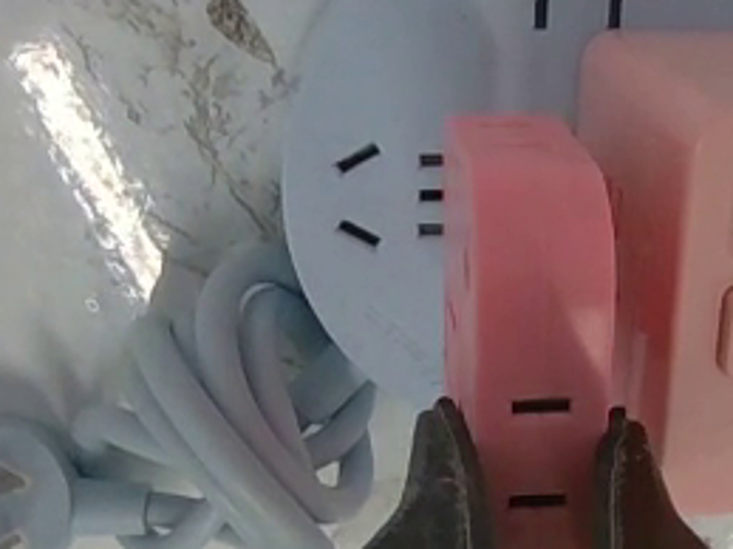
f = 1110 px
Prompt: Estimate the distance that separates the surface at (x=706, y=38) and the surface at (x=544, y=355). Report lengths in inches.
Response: 3.2 in

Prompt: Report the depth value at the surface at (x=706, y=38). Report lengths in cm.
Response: 17.9 cm

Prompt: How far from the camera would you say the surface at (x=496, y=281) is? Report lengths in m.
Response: 0.124 m

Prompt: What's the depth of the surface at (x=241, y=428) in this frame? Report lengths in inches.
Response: 7.7 in

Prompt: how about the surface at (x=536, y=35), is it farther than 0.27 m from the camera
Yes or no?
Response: no

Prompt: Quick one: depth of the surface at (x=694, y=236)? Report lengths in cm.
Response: 13.6 cm

